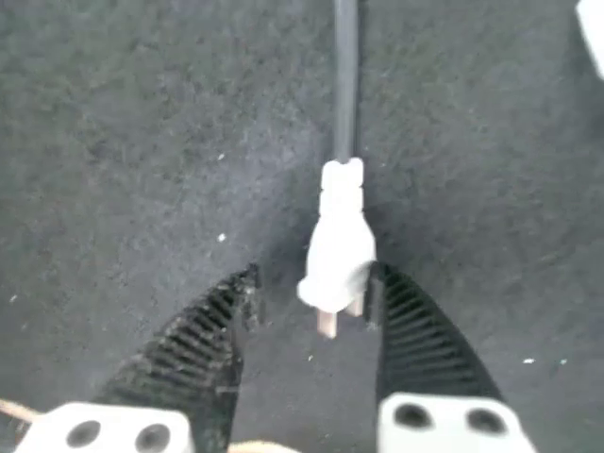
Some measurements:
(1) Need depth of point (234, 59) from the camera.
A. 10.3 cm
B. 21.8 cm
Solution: A.
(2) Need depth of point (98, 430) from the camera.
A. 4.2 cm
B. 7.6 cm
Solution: B.
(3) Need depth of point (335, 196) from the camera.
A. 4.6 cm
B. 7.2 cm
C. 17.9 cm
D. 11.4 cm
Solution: D.
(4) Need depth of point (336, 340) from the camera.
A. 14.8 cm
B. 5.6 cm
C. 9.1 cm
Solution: A.
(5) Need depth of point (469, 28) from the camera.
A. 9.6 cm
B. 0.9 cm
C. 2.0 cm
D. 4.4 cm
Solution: A.
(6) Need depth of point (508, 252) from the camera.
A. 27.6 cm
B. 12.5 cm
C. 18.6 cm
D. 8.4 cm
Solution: B.
